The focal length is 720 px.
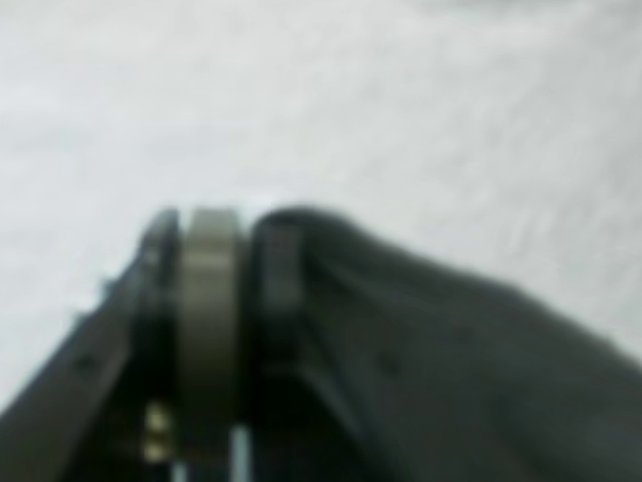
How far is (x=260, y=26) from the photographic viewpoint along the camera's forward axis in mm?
261

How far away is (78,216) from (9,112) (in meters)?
0.06

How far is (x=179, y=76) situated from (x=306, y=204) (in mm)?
74

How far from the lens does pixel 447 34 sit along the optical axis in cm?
24.3

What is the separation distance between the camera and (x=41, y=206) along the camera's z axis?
0.820 ft

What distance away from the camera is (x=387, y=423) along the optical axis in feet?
0.24

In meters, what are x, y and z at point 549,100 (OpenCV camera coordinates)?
(0.066, -0.041, 0.226)

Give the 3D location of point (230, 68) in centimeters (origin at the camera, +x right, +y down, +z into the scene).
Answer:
(-3.3, -6.0, 25.6)

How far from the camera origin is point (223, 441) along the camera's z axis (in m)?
0.09

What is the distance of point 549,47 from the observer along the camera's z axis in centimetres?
23.3

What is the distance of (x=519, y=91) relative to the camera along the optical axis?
0.23m

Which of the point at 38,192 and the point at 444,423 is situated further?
the point at 38,192

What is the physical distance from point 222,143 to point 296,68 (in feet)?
0.12

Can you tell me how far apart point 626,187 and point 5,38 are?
0.773ft

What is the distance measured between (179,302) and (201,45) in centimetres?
19.1

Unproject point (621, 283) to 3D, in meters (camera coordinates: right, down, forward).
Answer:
(0.078, 0.012, 0.199)

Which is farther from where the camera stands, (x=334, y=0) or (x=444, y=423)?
(x=334, y=0)

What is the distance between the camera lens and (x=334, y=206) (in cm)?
22.6

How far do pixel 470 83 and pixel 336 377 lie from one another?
169mm

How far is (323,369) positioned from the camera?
0.09 meters
